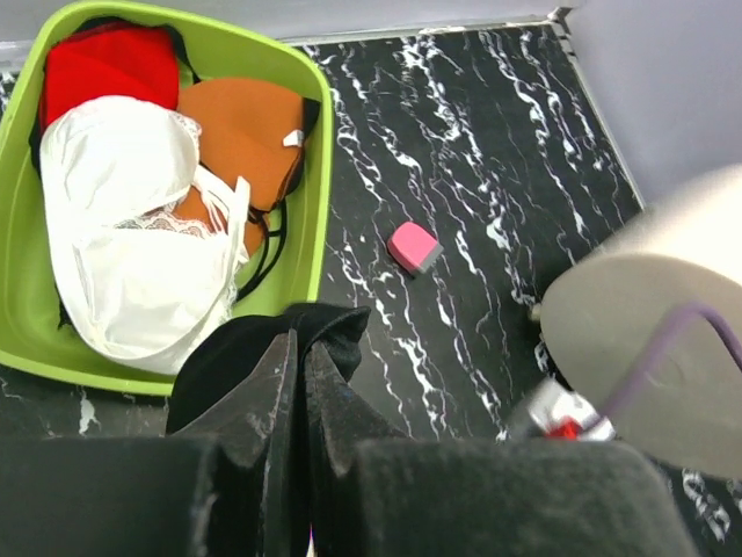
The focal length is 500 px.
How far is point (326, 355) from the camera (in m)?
0.123
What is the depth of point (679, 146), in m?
0.653
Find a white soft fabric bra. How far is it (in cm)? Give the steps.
Pixel: (147, 267)
Edge pixels: (49, 235), (242, 235)
Size in the image = 242 - 49 = 193 px
Real size ≈ 15.8 cm
Depth = focal length · real size / size in the image = 500 · 15.8 / 193 = 40.9 cm
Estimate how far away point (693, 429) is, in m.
0.438
